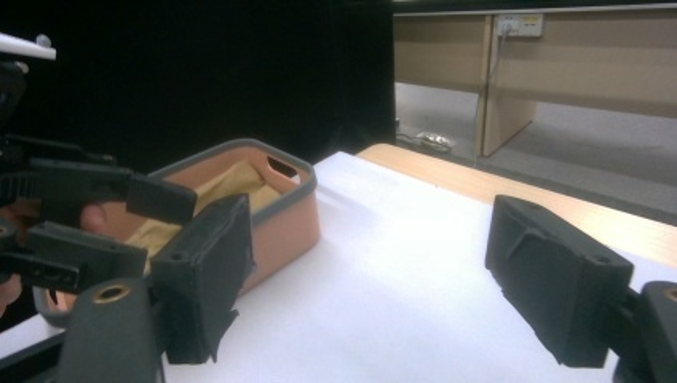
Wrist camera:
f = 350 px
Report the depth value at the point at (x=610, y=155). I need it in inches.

65.9 in

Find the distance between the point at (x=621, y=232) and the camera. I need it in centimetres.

38.8 cm

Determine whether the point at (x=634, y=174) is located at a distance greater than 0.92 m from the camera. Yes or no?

yes

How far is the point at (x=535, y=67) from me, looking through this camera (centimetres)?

145.7 cm

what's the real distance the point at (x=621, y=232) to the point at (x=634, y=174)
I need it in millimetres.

1513 mm

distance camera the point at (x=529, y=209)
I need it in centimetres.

8.9 cm

